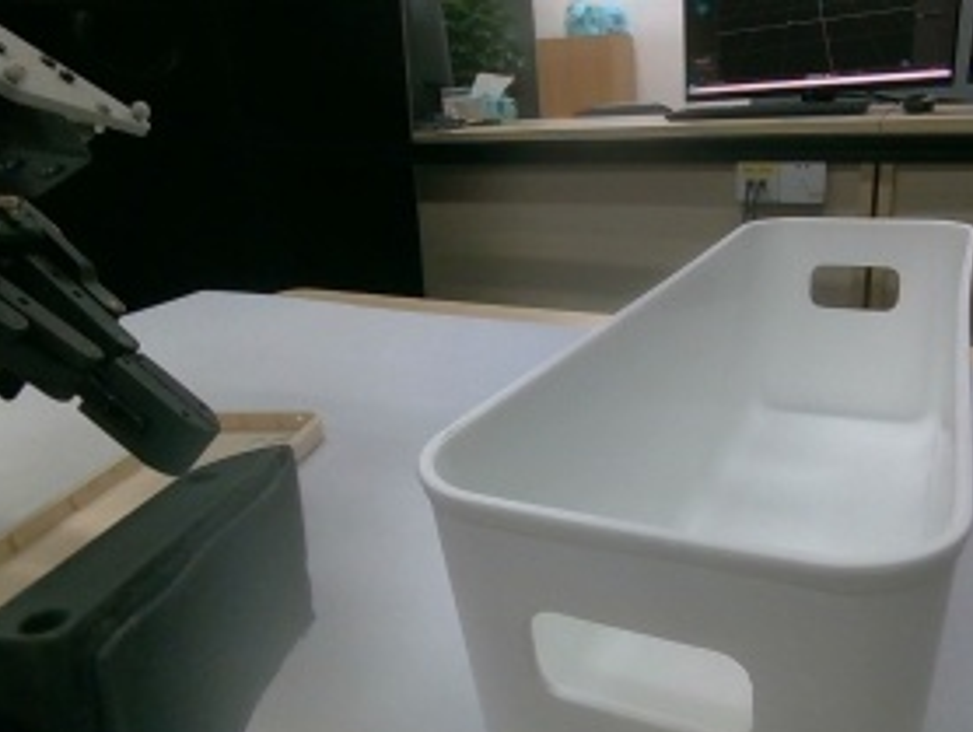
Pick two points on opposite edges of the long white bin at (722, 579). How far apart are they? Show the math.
Physical span ≈ 8.9 cm
Edges: (439, 530), (967, 530)
Span in pixels = 967 - 439 = 528 px
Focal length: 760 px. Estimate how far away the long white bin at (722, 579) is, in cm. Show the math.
Depth = focal length × physical span / span in pixels = 760 × 8.9 / 528 = 12.8 cm
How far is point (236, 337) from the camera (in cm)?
56.5
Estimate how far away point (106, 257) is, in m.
1.486
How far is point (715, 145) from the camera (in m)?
1.162
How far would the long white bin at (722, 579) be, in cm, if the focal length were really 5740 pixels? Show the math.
Depth = focal length × physical span / span in pixels = 5740 × 8.9 / 528 = 96.8 cm
